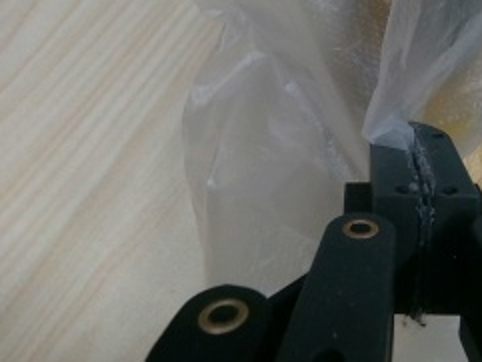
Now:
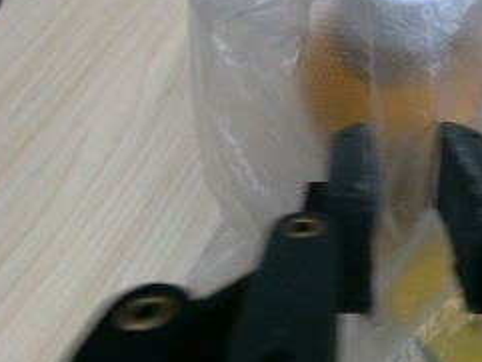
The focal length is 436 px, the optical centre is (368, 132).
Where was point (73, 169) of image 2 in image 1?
[37, 8]
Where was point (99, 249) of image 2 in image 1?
[67, 96]
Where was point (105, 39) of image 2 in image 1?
out of view
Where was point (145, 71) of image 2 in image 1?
out of view
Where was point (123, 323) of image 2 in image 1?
on the gripper
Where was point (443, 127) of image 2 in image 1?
moved
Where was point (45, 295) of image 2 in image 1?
out of view
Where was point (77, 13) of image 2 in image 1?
out of view
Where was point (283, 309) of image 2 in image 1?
on the gripper
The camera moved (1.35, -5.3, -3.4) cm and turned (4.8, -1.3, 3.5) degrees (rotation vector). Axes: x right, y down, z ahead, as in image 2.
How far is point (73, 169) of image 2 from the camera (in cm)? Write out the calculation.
Match in image 1: (37, 8)
Lens distortion: small
Corrected for the turn = (37, 8) rotated by (-4.8, 1.3, -3.5) degrees = (52, 68)
Parallax in y = 68 - 169 = -101 px
Pixels from centre = 68 - 132 = -64 px
Depth = (focal length * move down - pixels from centre * move ahead) / parallax = (436 * (-5.3) - (-64) * (-3.4)) / (-101) = (-2310.8 - 217.6) / (-101) = -2528.4 / (-101) = 25.0 cm
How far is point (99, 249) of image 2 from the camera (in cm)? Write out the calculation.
Match in image 1: (67, 96)
Lens distortion: small
Corrected for the turn = (67, 96) rotated by (-4.8, 1.3, -3.5) degrees = (81, 151)
Parallax in y = 151 - 249 = -98 px
Pixels from centre = 151 - 132 = 19 px
Depth = (focal length * move down - pixels from centre * move ahead) / parallax = (436 * (-5.3) - 19 * (-3.4)) / (-98) = (-2310.8 - (-64.6)) / (-98) = -2246.2 / (-98) = 22.9 cm
